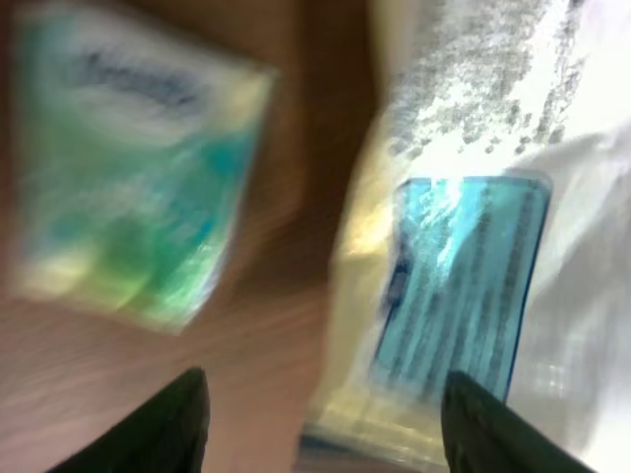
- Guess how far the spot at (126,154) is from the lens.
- 0.107 m
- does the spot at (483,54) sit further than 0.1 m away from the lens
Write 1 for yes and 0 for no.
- 0
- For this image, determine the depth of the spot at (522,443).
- 0.062 m
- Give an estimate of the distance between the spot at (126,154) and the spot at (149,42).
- 0.027 m
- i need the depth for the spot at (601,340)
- 0.086 m
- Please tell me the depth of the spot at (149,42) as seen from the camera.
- 0.099 m
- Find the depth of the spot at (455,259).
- 0.105 m
